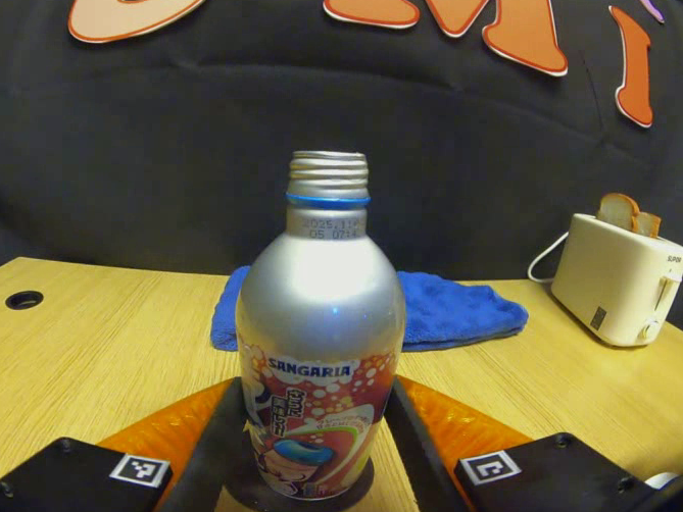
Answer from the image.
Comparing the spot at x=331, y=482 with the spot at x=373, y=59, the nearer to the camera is the spot at x=331, y=482.
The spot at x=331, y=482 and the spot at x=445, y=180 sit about 409 millimetres from each other.
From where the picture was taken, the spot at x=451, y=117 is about 377 millimetres away.
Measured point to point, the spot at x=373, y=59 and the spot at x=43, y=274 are 560 millimetres apart.
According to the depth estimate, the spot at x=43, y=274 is 323 millimetres from the camera.
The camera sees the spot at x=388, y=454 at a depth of 176 millimetres.
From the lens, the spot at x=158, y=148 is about 332 millimetres away.
